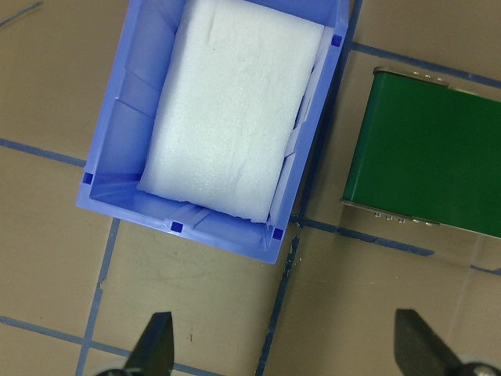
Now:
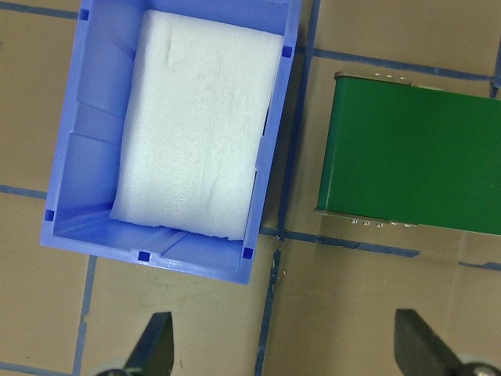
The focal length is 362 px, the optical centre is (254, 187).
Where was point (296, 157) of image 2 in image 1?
[324, 147]
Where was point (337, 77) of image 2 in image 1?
[375, 71]
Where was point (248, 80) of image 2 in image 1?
[286, 66]
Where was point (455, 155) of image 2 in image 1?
[483, 160]
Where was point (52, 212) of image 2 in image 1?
[90, 175]
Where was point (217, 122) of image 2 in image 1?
[251, 105]
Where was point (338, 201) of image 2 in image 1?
[364, 194]
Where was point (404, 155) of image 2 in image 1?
[434, 155]
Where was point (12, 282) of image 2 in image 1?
[32, 243]
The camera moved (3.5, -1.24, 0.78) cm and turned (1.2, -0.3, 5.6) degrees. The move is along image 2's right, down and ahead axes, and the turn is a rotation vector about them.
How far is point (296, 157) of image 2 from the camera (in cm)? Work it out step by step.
In image 1: (324, 147)
Lens distortion: small
Corrected for the turn = (324, 147) rotated by (-1.2, 0.3, -5.6) degrees = (322, 148)
Shift in x = 322 - 296 = 26 px
Pixels from centre = 322 - 254 = 68 px
Depth = (focal length * move right - pixels from centre * move ahead) / shift = (362 * 3.5 - 68 * 0.78) / 26 = (1267 - 53.04) / 26 = 1213.96 / 26 = 46.7 cm
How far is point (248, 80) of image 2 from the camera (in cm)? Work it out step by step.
In image 1: (286, 66)
Lens distortion: small
Corrected for the turn = (286, 66) rotated by (-1.2, 0.3, -5.6) degrees = (276, 72)
Shift in x = 276 - 248 = 28 px
Pixels from centre = 276 - 254 = 22 px
Depth = (focal length * move right - pixels from centre * move ahead) / shift = (362 * 3.5 - 22 * 0.78) / 28 = (1267 - 17.16) / 28 = 1249.84 / 28 = 44.6 cm
